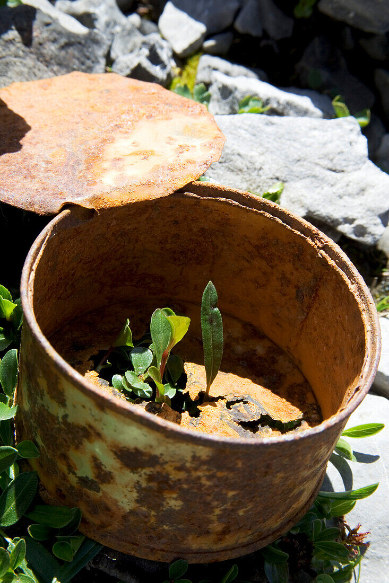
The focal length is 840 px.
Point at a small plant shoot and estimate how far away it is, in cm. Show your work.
Location: (211, 334)
Opposite edges: (207, 398), (210, 281)
Span in pixels = √((210 − 207)² + (398 − 281)²) = 117 px
True span ≈ 3.4 cm
Depth = focal length × true span / span in pixels = 840 × 3.4 / 117 = 24.4 cm
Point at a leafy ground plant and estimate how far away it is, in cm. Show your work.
Location: (157, 357)
Opposite edges: (114, 386), (221, 319)
Span in pixels = √((221 − 114)² + (386 − 319)²) = 126 px
True span ≈ 3.7 cm
Depth = focal length × true span / span in pixels = 840 × 3.7 / 126 = 24.7 cm
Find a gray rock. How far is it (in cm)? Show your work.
Location: (268, 95)
Opposite edges: (209, 89), (332, 109)
Span in pixels = √((332 − 209)² + (109 − 89)²) = 125 px
True span ≈ 5.5 cm
Depth = focal length × true span / span in pixels = 840 × 5.5 / 125 = 37.0 cm
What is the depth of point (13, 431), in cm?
23.4
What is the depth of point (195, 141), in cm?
25.7
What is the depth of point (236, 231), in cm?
26.7
